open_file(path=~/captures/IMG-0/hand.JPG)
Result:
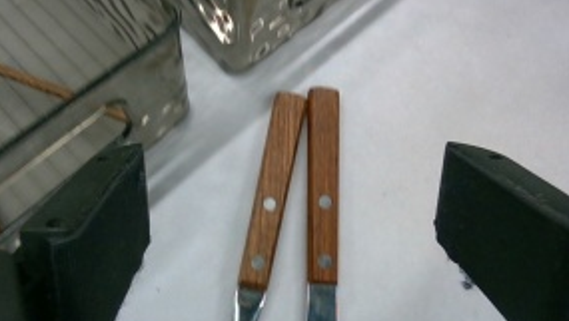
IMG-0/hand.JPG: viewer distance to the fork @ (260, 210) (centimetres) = 19.7
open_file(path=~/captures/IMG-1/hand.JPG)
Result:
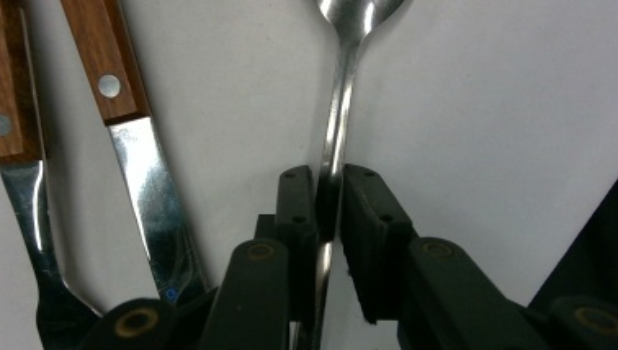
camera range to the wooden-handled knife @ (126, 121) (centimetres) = 9.8
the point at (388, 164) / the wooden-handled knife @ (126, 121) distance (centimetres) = 7.7
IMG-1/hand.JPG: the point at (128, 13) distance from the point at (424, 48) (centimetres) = 8.5
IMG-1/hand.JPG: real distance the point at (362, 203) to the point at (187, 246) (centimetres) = 5.8
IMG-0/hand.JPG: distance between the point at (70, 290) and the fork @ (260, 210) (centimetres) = 13.4
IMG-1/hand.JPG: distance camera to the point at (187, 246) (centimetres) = 10.6
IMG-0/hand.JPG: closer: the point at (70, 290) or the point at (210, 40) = point at (70, 290)
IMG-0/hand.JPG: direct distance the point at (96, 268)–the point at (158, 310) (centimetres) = 12.9
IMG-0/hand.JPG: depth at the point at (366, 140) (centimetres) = 22.8
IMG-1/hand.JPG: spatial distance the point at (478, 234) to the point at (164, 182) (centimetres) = 9.7
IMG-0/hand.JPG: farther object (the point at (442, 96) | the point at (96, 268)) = point at (442, 96)
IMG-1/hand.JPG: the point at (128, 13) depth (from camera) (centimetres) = 9.9
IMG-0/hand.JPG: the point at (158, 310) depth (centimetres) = 18.9
